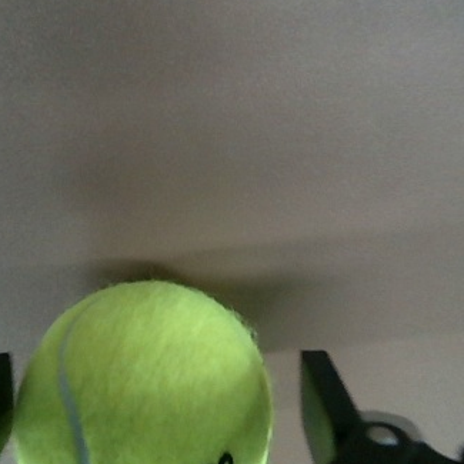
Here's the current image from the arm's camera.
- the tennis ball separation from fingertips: 53 mm
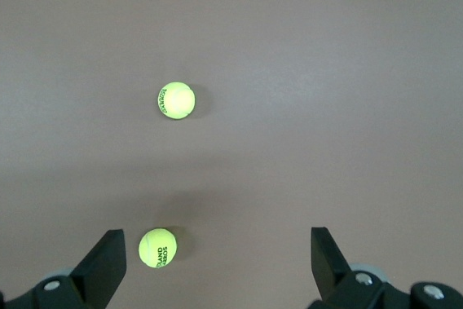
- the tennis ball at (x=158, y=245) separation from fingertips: 448 mm
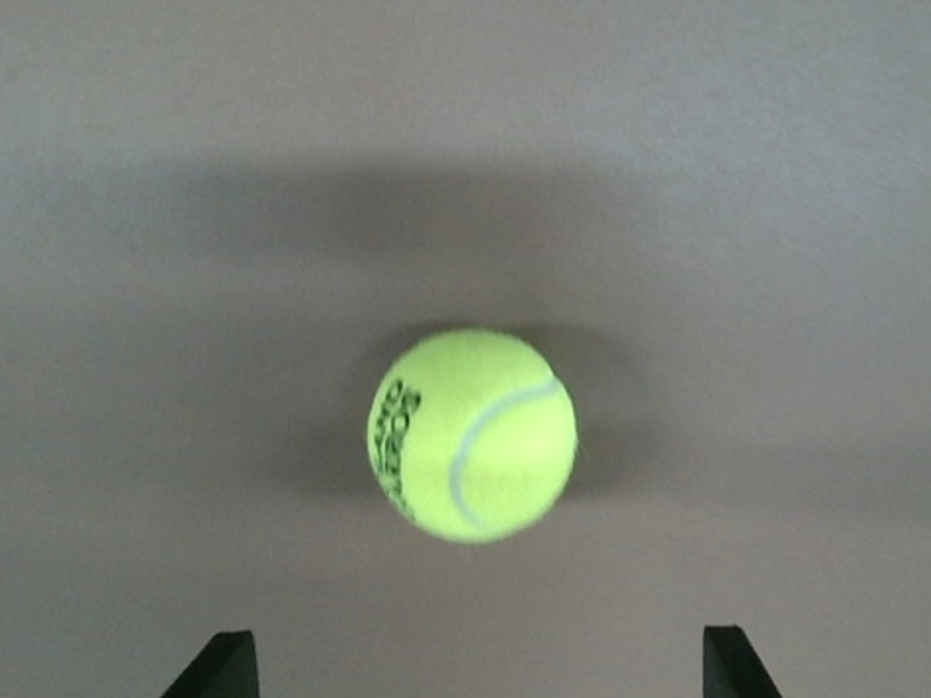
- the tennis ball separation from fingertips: 61 mm
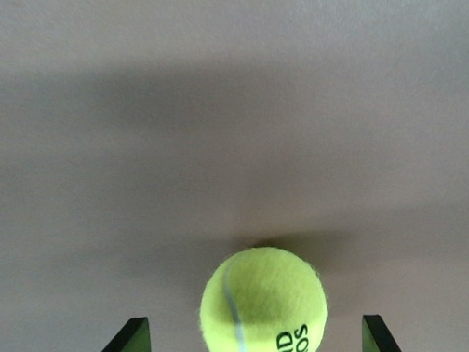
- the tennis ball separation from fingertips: 8 mm
